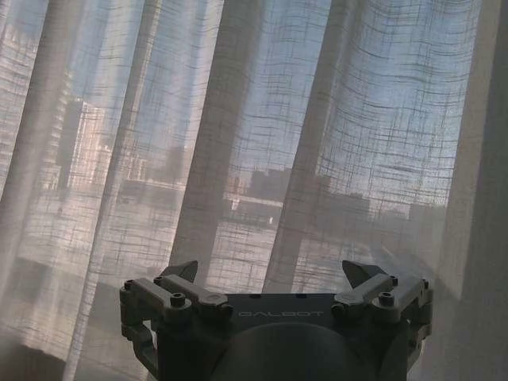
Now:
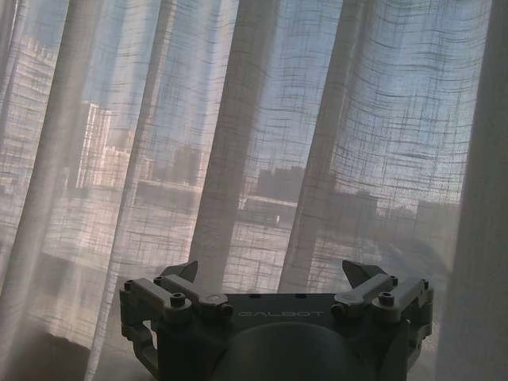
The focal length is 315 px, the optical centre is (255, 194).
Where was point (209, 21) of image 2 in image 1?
[194, 24]
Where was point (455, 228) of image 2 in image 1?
[440, 244]
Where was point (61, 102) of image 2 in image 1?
[39, 105]
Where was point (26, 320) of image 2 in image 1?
[1, 330]
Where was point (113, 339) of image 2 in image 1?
[89, 352]
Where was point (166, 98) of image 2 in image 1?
[148, 103]
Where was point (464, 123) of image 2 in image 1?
[450, 138]
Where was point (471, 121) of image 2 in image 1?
[458, 134]
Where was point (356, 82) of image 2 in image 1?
[342, 92]
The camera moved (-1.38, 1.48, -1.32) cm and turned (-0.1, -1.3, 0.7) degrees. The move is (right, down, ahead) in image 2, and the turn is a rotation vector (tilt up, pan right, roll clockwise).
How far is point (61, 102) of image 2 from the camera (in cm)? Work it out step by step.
In image 1: (39, 105)
Lens distortion: small
Corrected for the turn = (39, 105) rotated by (0.1, 1.3, -0.7) degrees = (48, 108)
Parallax in x = 48 - 61 = -13 px
Pixels from centre = 48 - 255 = -207 px
Depth = (focal length · move right - pixels from centre · move ahead) / parallax = (315 · (-1.38) - (-207) · (-1.32)) / (-13) = (-434.7 - 273.24) / (-13) = -707.94 / (-13) = 54.5 cm
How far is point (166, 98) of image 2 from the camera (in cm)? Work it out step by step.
In image 1: (148, 103)
Lens distortion: small
Corrected for the turn = (148, 103) rotated by (0.1, 1.3, -0.7) degrees = (155, 104)
Parallax in x = 155 - 166 = -11 px
Pixels from centre = 155 - 255 = -100 px
Depth = (focal length · move right - pixels from centre · move ahead) / parallax = (315 · (-1.38) - (-100) · (-1.32)) / (-11) = (-434.7 - 132) / (-11) = -566.7 / (-11) = 51.5 cm
